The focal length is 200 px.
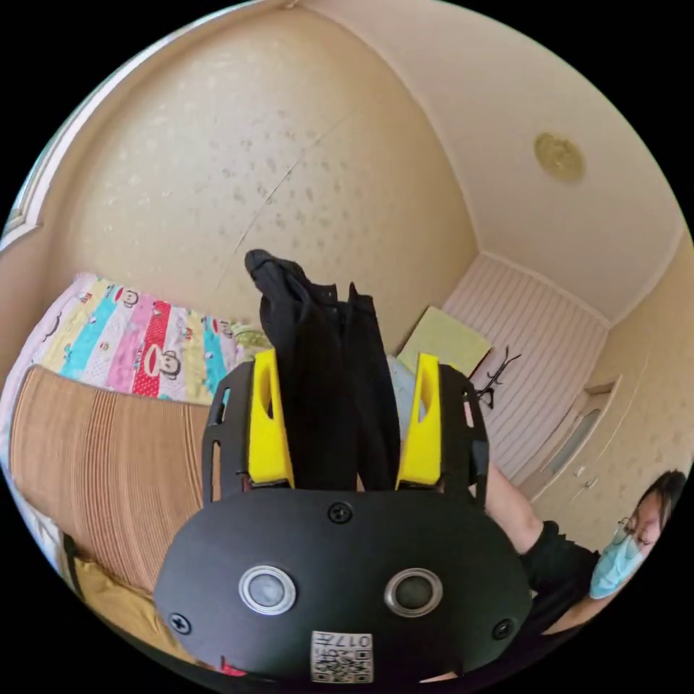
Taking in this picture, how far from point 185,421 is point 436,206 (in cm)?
260.8

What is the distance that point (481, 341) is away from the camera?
2.161m

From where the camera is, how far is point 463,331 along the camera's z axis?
2.303m

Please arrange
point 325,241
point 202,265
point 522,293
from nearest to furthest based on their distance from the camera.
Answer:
point 202,265
point 325,241
point 522,293

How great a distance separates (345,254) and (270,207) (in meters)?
0.715

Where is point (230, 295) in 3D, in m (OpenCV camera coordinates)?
(-0.842, -0.415, 1.240)

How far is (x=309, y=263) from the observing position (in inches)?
57.61

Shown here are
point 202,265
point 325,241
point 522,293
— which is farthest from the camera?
point 522,293

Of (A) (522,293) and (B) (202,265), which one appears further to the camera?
(A) (522,293)

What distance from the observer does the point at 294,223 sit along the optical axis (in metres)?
1.222

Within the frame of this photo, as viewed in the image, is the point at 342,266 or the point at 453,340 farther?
the point at 453,340

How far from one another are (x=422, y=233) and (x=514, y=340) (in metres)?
1.761

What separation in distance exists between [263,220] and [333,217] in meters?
0.527

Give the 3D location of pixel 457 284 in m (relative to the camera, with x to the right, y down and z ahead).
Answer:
(1.596, -1.051, 2.696)

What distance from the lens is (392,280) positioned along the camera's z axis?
202.4 centimetres

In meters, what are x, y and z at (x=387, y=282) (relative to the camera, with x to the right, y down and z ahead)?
(0.372, -0.746, 2.002)

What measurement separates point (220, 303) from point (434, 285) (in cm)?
238.0

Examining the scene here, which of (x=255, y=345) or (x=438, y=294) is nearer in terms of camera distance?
(x=255, y=345)

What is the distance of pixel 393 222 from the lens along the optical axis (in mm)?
1607

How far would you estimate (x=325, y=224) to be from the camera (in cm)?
134.2

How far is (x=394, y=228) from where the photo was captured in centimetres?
165.3

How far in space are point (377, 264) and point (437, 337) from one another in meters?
1.271

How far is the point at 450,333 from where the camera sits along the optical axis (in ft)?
7.874
